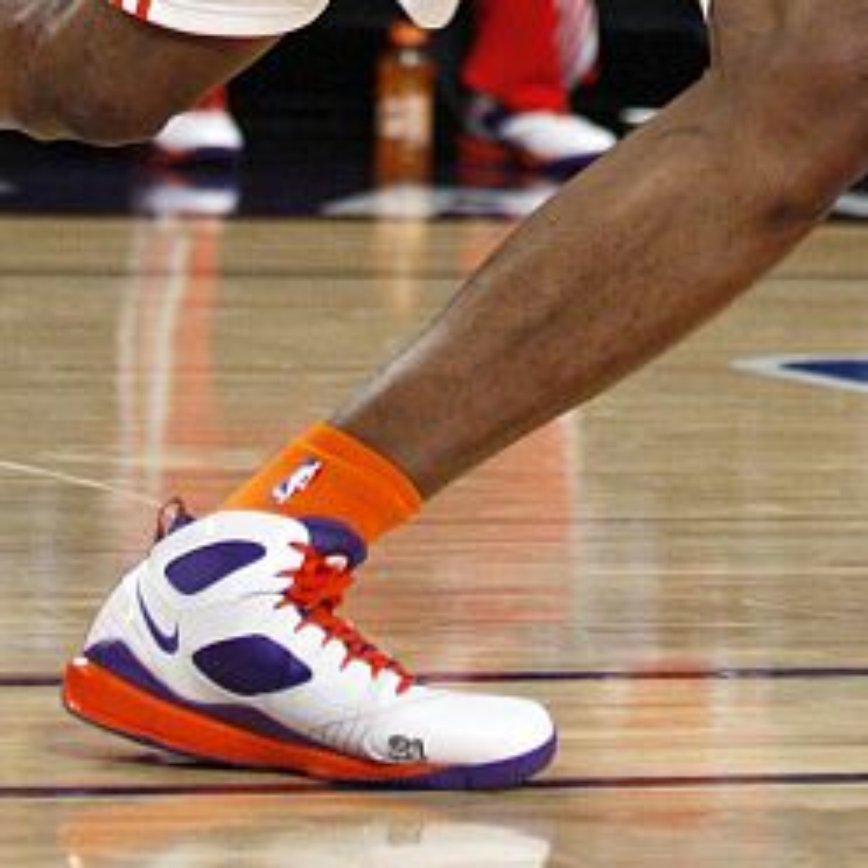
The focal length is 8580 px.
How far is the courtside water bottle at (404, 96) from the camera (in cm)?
1518.0
